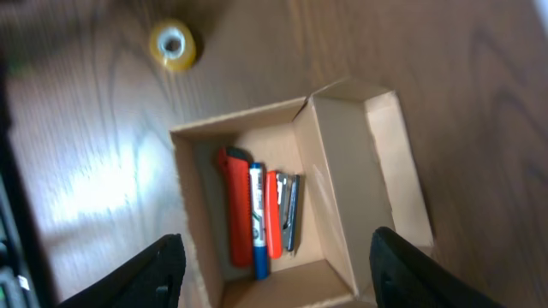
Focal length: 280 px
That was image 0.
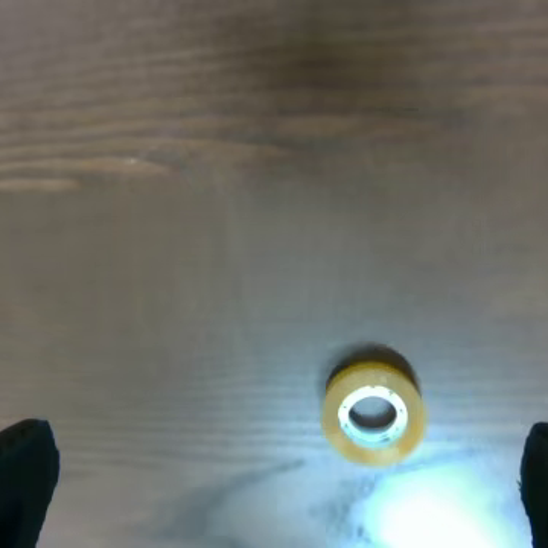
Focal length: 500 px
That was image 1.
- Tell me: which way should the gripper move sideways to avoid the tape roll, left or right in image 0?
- Right
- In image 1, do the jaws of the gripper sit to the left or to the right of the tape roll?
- Left
